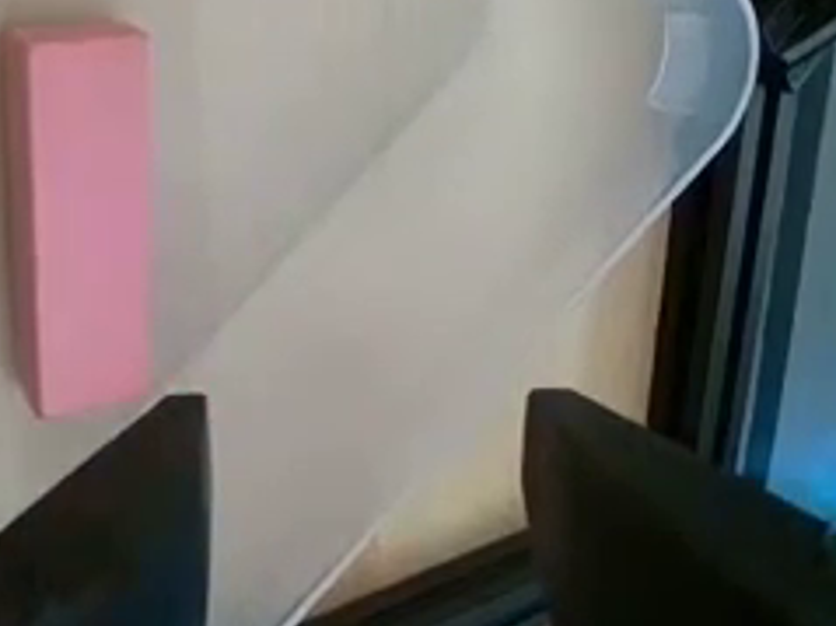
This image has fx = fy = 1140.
longest side of the pink block at (78, 71) - 3.0 in
estimated width of the pink block at (78, 71) - 1.0 in
the pink block at (78, 71) depth estimate - 8.1 in
